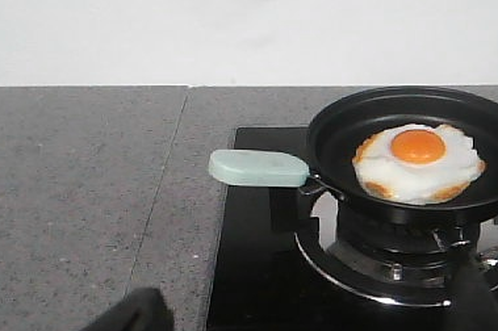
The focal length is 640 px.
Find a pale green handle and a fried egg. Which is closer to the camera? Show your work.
Pale green handle: at (239, 167), depth: about 37.3 cm
Fried egg: at (413, 163), depth: about 45.3 cm
Depths: 37.3 < 45.3
Closer: pale green handle
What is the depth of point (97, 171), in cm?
57.9
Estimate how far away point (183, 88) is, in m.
0.713
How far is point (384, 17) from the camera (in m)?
0.679
